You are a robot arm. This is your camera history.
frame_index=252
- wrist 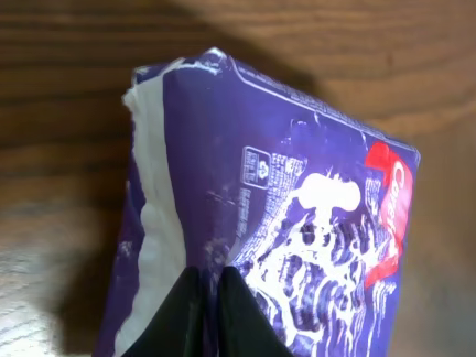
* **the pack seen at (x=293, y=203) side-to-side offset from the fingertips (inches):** right by 1.1
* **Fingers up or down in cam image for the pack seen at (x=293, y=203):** up
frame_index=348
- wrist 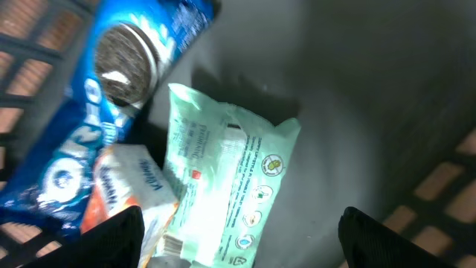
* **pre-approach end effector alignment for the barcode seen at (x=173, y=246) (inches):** left by 1.6, down by 2.2
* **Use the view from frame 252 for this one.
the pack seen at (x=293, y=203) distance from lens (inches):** 4.3
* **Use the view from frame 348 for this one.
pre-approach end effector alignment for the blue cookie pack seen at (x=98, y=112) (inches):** left by 3.5, up by 0.7
